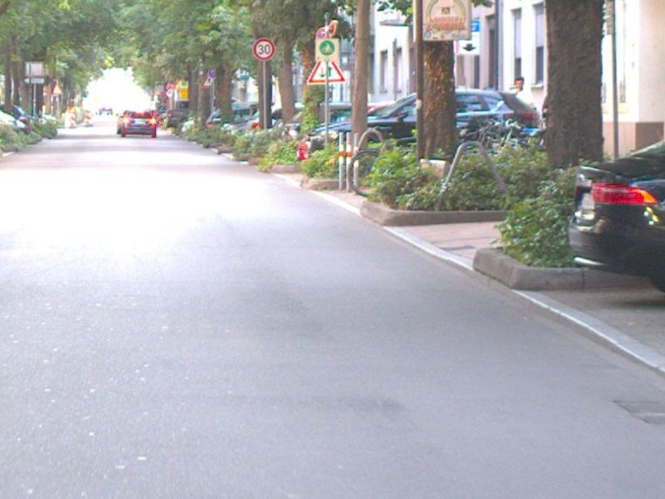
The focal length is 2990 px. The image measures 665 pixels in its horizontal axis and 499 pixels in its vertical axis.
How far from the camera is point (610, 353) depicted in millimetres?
19994

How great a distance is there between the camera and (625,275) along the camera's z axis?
21.9 metres

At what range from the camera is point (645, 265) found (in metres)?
22.0

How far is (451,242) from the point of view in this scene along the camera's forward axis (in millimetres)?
33628

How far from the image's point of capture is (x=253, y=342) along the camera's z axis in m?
20.2
